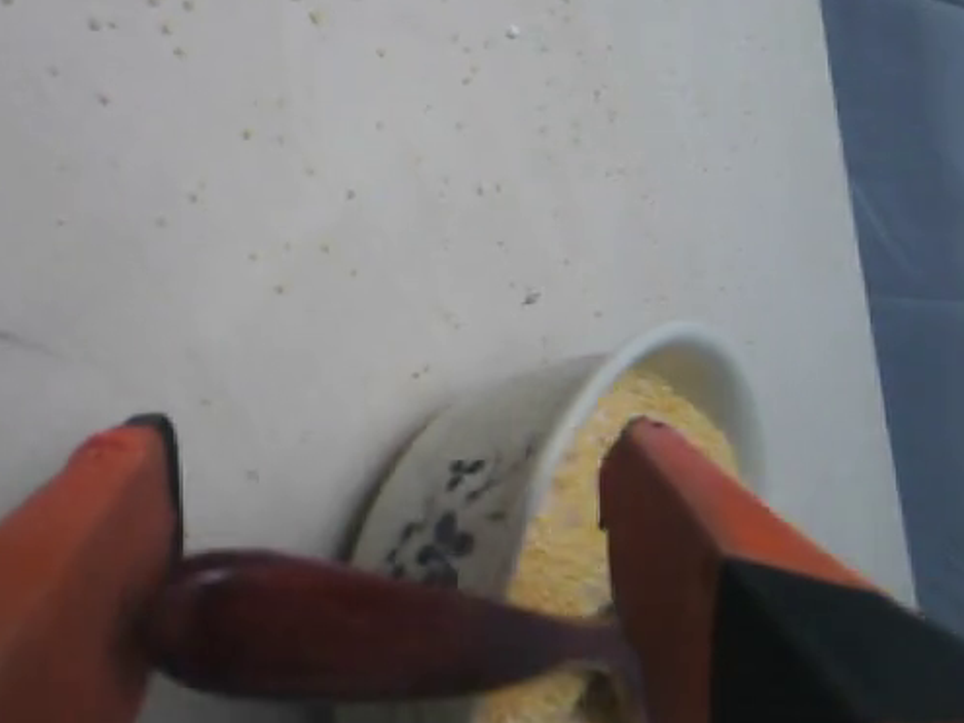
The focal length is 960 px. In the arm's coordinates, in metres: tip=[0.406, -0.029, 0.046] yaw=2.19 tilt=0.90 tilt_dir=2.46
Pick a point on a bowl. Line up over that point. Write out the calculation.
Bowl: pixel (458, 525)
Going straight down, the gripper lands at: (141, 397)
Gap right in the image ≈ 0.031 m
Gap up in the image ≈ -0.021 m
Image right, in the arm's axes = (cos(yaw), sin(yaw)) = (cos(2.19), sin(2.19)) = (-0.580, 0.814)
Image up, in the arm's axes = (-sin(yaw), cos(yaw)) = (-0.814, -0.580)
Move = gap right × image right + gap up × image up = 0.031 × (-0.580, 0.814) + (-0.021) × (-0.814, -0.580) = (-0.001, 0.037) m
Goal = tip + move = (0.406, -0.029) + (-0.001, 0.037) = (0.405, 0.008) m
Length of the move = √((-0.001)² + 0.037²) = 0.037 m
Already lined up (within 0.02 m)? 0.037 ≥ 0.02, so no
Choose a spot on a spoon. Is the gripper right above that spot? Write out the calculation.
Spoon: pixel (339, 626)
Going straight down, the gripper lands at: (141, 397)
Gap right in the image ≈ -0.019 m (measured in the arm's xy plane; from this camera angle, the point appears right of the landing spot)
Gap up in the image ≈ -0.009 m
Image right, in the arm's axes = (cos(yaw), sin(yaw)) = (cos(2.19), sin(2.19)) = (-0.580, 0.814)
Image up, in the arm's axes = (-sin(yaw), cos(yaw)) = (-0.814, -0.580)
Move = gap right × image right + gap up × image up = -0.019 × (-0.580, 0.814) + (-0.009) × (-0.814, -0.580) = (0.018, -0.010) m
Goal = tip + move = (0.406, -0.029) + (0.018, -0.010) = (0.424, -0.039) m
Length of the move = √(0.018² + (-0.010)²) = 0.021 m
Lined up (within 0.02 m)? 0.021 ≥ 0.02, so no
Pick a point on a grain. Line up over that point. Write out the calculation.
Grain: pixel (571, 554)
Going straight down, the gripper lands at: (141, 397)
Gap right in the image ≈ 0.056 m
Gap up in the image ≈ -0.034 m
Image right, in the arm's axes = (cos(yaw), sin(yaw)) = (cos(2.19), sin(2.19)) = (-0.580, 0.814)
Image up, in the arm's axes = (-sin(yaw), cos(yaw)) = (-0.814, -0.580)
Move = gap right × image right + gap up × image up = 0.056 × (-0.580, 0.814) + (-0.034) × (-0.814, -0.580) = (-0.005, 0.065) m
Goal = tip + move = (0.406, -0.029) + (-0.005, 0.065) = (0.401, 0.036) m
Length of the move = √((-0.005)² + 0.065²) = 0.065 m
Already lined up (within 0.02 m)? 0.065 ≥ 0.02, so no
